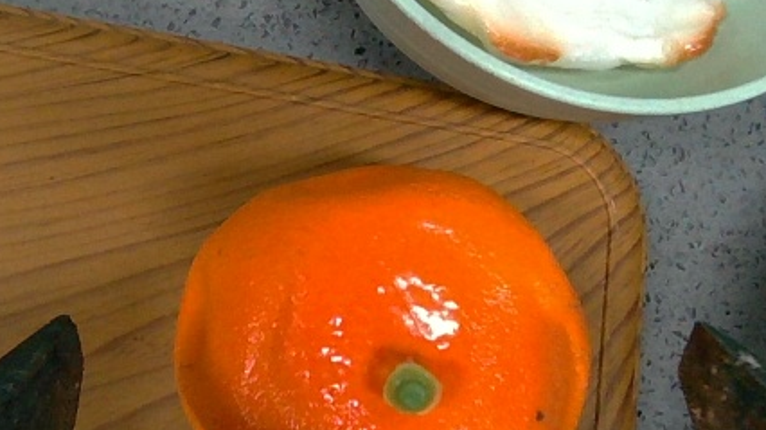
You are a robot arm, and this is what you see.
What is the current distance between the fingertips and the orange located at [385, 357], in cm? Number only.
0.4
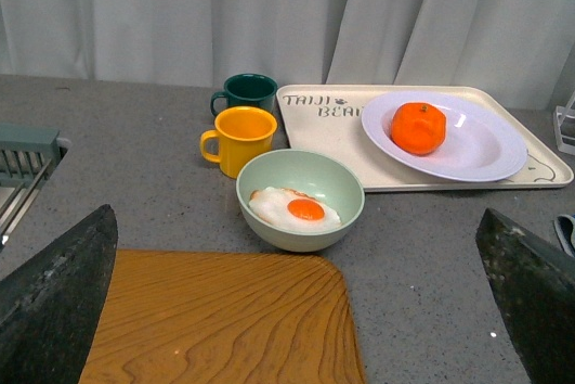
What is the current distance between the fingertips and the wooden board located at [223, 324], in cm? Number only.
30.1
